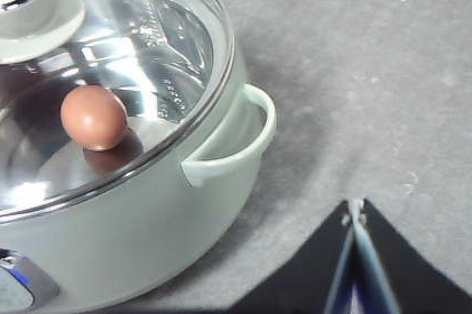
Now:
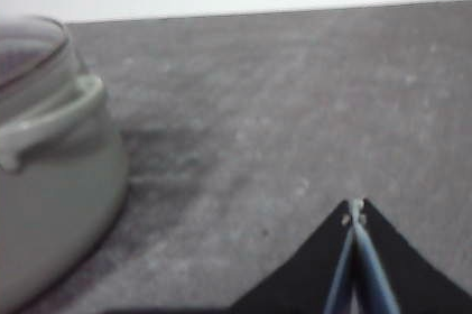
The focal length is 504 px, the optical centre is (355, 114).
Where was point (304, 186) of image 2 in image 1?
[413, 182]
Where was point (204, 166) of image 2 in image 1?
[320, 129]
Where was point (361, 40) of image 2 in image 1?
out of view
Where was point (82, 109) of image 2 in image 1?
[262, 148]
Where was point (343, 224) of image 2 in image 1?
on the gripper
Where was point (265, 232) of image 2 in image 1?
hidden
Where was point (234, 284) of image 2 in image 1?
hidden
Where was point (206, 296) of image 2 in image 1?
hidden
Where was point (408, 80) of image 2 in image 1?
out of view
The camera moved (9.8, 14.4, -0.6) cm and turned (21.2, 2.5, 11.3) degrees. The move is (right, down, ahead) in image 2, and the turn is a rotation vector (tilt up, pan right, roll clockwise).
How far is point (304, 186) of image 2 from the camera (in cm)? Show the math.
Match in image 1: (413, 182)
Lens distortion: small
Without the rotation = (413, 182) rotated by (-21.2, -2.5, -11.3) degrees = (430, 377)
Parallax in y = 377 - 186 = 191 px
Pixels from centre = 377 - 114 = 263 px
Depth = (focal length * move down - pixels from centre * move ahead) / parallax = (504 * 14.4 - 263 * (-0.6)) / 191 = (7257.6 - (-157.8)) / 191 = 7415.4 / 191 = 38.8 cm
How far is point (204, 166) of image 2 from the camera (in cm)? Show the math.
Match in image 1: (320, 129)
Lens distortion: small
Without the rotation = (320, 129) rotated by (-21.2, -2.5, -11.3) degrees = (317, 336)
Parallax in y = 336 - 166 = 170 px
Pixels from centre = 336 - 114 = 222 px
Depth = (focal length * move down - pixels from centre * move ahead) / parallax = (504 * 14.4 - 222 * (-0.6)) / 170 = (7257.6 - (-133.2)) / 170 = 7390.8 / 170 = 43.5 cm
